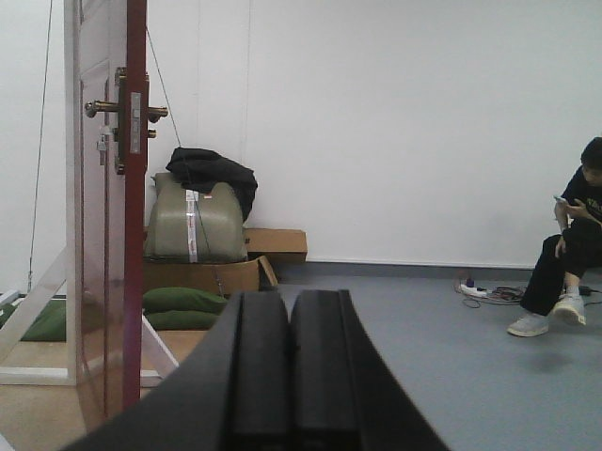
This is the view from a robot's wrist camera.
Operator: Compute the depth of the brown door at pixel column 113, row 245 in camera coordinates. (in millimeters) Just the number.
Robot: 1076
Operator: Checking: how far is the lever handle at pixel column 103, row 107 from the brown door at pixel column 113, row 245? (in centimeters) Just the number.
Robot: 32.0
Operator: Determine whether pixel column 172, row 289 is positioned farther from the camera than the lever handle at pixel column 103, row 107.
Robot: Yes
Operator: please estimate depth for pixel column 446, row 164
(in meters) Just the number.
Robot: 3.413
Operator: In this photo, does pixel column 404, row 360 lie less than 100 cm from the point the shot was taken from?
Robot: No
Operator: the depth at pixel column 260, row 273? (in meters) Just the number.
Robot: 2.935
